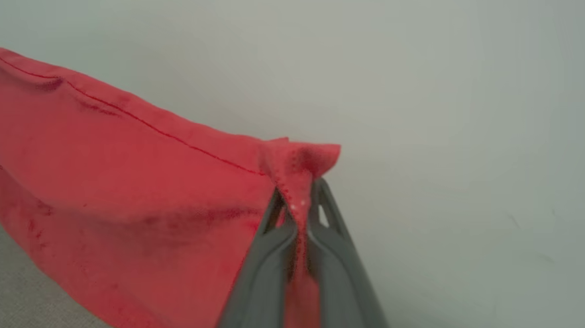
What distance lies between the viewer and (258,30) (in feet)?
1.10

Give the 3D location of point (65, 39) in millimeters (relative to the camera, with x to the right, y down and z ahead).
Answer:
(-324, -179, 459)

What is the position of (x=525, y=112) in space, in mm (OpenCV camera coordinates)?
(199, -44, 269)

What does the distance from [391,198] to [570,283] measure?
20.0 centimetres

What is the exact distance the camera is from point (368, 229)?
0.39 metres

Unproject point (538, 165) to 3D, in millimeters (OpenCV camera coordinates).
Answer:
(222, 1, 282)

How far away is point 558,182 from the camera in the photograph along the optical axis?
281mm

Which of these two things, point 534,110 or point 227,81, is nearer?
point 534,110

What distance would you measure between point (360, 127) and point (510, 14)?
0.514 feet

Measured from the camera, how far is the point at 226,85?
381mm

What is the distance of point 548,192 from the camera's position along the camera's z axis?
28.8 cm

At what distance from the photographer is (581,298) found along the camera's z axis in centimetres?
31.8

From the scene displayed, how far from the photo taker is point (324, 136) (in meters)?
0.36

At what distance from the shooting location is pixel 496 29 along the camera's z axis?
0.826 feet

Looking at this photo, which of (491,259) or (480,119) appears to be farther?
(491,259)

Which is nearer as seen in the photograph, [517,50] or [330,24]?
[517,50]

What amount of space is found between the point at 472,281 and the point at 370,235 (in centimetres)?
12.4

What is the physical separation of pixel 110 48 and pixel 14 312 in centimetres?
33.2

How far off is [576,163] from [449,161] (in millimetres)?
102

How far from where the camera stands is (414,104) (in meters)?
0.30

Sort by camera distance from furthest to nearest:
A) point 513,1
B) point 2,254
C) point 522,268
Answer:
point 522,268 > point 2,254 > point 513,1

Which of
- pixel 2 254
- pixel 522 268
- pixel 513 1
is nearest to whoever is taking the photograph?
pixel 513 1

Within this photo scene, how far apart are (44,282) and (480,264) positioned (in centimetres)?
42.3
